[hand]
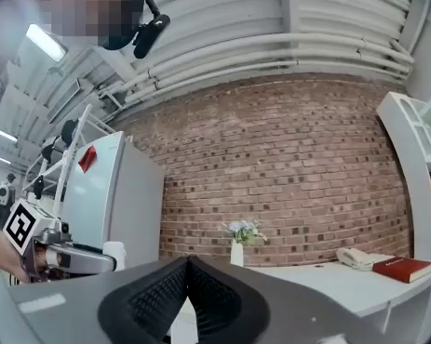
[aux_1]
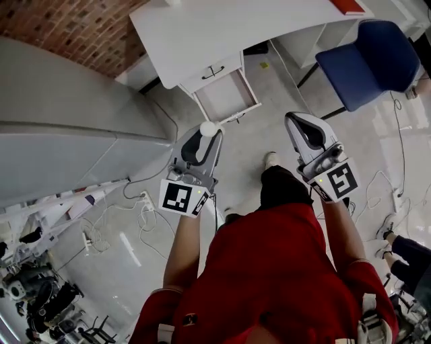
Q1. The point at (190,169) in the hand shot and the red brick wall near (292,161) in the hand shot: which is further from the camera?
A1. The point at (190,169) in the hand shot.

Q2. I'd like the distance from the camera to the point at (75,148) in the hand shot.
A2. 90.6 centimeters.

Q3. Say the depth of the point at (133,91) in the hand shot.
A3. 157.5 centimeters.

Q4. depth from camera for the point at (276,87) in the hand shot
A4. 134.3 centimeters.

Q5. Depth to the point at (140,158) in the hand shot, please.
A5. 85.1 centimeters.

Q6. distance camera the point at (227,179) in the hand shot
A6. 109.9 centimeters.

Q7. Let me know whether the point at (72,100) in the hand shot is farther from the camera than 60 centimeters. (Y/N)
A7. Y.

